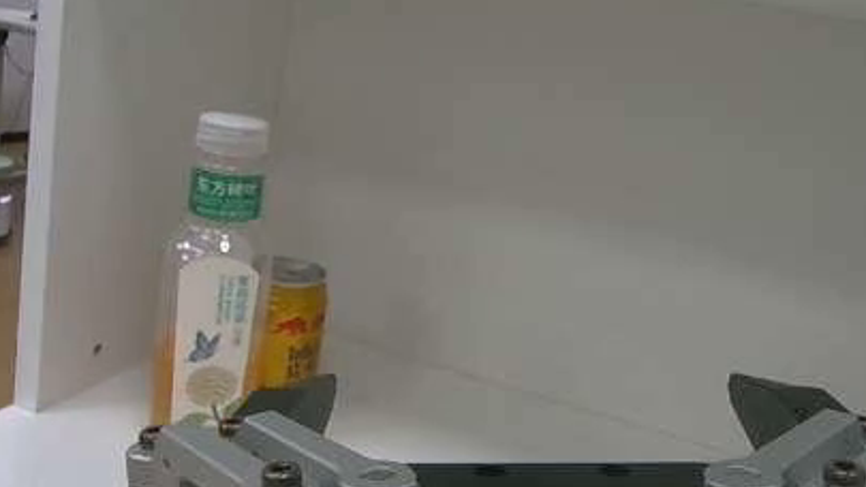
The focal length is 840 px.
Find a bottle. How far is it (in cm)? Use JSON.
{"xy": [214, 265], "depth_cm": 47.6}
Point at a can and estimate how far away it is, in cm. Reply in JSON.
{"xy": [285, 362], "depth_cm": 57.1}
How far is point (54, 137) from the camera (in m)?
0.486
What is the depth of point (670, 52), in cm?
60.7
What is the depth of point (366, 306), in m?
0.710
